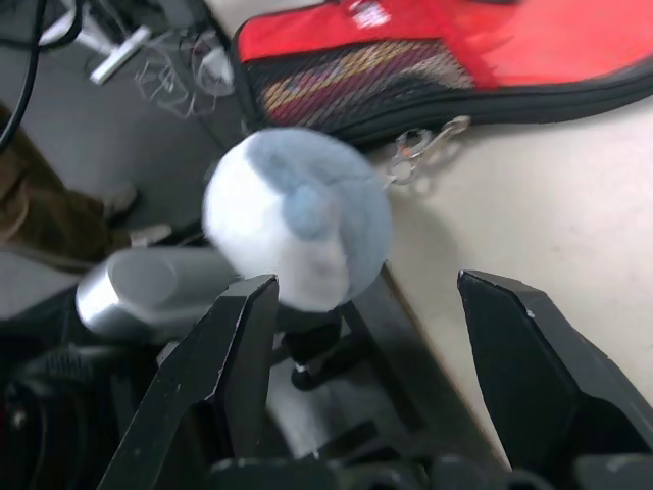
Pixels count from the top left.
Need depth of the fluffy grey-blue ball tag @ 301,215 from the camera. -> 142mm or so.
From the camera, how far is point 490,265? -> Somewhere near 177mm.
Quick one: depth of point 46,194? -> Somewhere near 856mm.
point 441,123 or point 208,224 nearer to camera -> Point 208,224, I think.
